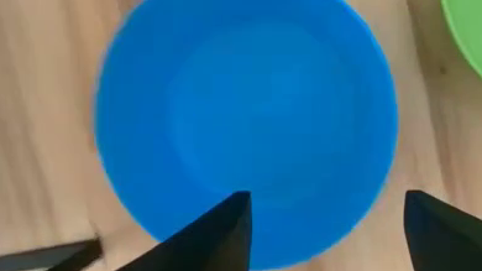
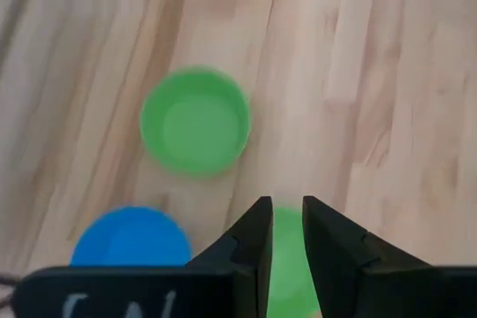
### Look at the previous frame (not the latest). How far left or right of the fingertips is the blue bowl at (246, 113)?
left 1.4in

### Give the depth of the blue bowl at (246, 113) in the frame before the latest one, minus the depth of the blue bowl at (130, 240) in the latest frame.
-4.8in

